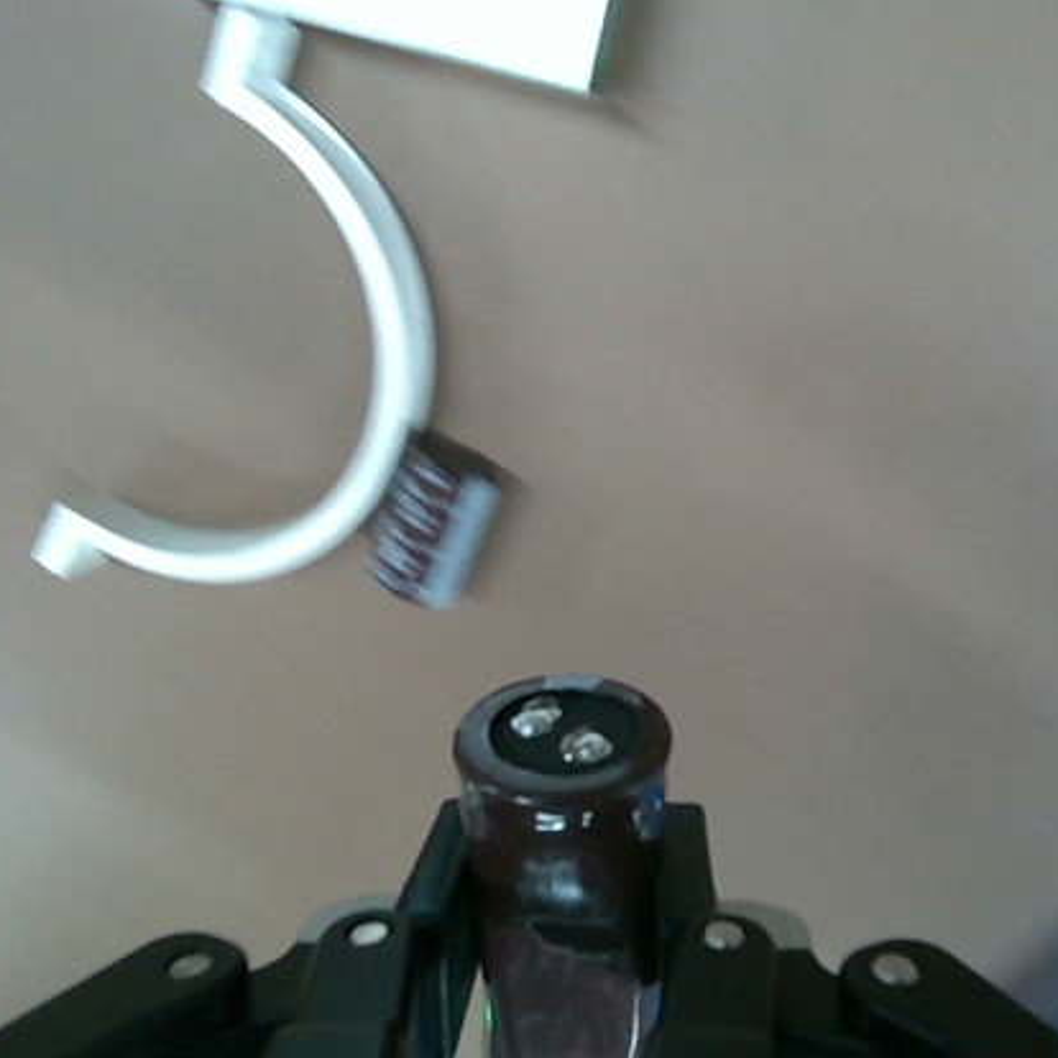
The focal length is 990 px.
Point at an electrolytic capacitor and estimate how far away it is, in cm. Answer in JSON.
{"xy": [560, 921], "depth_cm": 13.0}
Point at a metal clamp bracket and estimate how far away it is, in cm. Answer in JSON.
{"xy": [402, 318], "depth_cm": 29.1}
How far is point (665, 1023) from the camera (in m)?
0.095
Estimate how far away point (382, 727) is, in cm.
37.3
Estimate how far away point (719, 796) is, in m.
0.363
